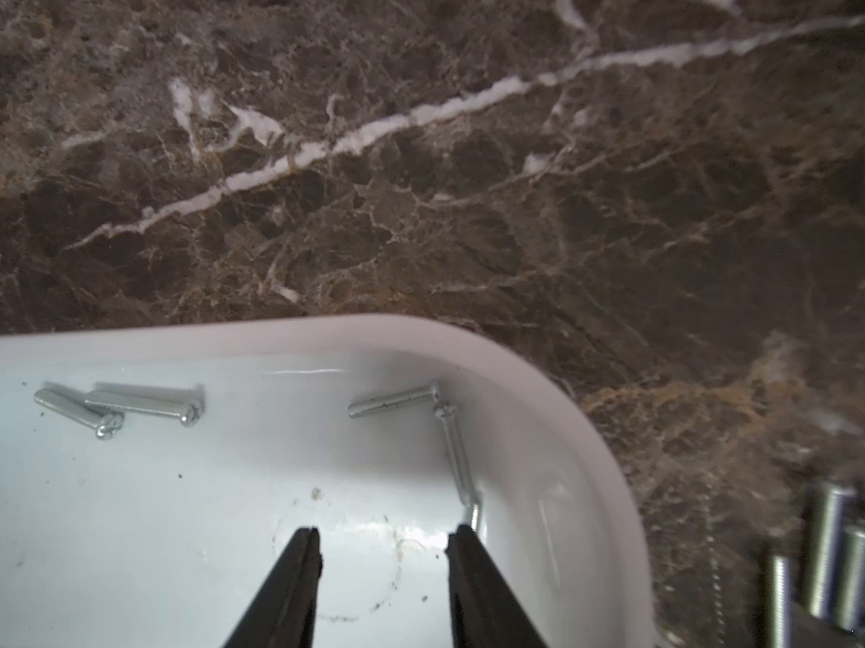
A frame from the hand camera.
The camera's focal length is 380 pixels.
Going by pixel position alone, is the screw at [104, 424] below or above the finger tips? above
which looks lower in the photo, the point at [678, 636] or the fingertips the point at [678, 636]
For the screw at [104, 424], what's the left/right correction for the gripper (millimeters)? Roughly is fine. 103mm left
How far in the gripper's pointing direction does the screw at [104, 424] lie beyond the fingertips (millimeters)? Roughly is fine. 49mm
